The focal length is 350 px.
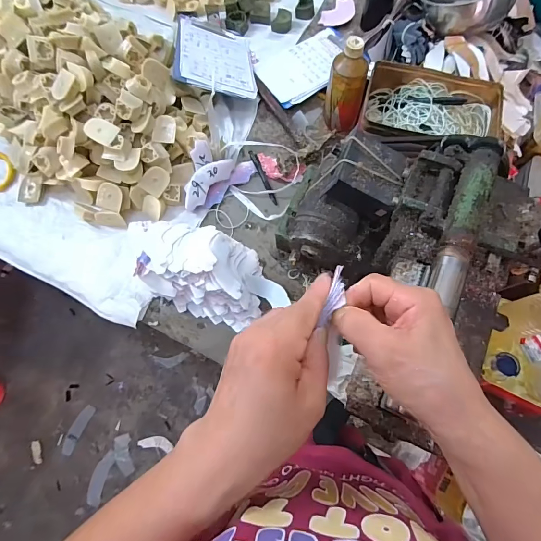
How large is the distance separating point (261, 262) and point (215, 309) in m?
0.118

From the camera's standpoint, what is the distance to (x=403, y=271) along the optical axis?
398 mm

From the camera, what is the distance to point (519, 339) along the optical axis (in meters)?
0.898

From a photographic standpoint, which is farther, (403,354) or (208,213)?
(208,213)

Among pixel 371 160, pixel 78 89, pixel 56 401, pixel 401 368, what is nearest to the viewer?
pixel 401 368

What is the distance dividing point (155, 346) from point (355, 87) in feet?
3.541

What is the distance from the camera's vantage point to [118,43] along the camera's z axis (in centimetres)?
64.4

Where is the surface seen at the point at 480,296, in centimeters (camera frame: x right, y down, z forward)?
(23.8, 2.8, 38.2)

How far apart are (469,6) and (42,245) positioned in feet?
2.973

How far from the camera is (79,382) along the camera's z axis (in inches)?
50.29

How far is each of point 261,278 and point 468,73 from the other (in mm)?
541

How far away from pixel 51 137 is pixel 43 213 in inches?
5.89

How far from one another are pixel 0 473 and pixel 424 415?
4.828ft

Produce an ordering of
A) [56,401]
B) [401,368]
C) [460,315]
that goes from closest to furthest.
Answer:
[401,368] < [460,315] < [56,401]

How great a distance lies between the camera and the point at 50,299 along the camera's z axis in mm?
1363

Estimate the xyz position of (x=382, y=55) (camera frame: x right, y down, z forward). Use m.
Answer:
(0.246, -0.471, 0.710)

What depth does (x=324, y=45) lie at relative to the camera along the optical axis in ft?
2.409

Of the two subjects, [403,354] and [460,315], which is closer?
[403,354]

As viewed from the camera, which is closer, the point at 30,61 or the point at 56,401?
the point at 30,61

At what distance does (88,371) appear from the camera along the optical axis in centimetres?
128.6

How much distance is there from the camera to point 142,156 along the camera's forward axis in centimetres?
62.8

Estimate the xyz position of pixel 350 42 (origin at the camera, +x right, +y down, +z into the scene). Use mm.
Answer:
(130, -369, 527)

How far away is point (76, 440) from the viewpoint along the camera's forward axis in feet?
4.011
